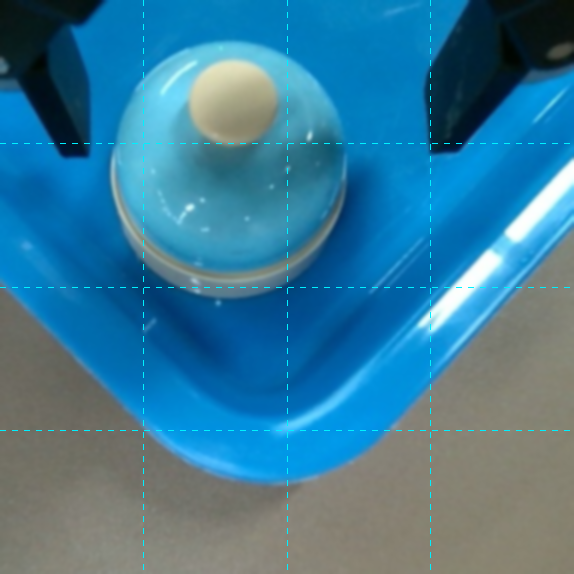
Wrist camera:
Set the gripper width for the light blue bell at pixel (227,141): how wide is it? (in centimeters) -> 5.8
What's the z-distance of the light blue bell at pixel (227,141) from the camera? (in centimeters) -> 12.5
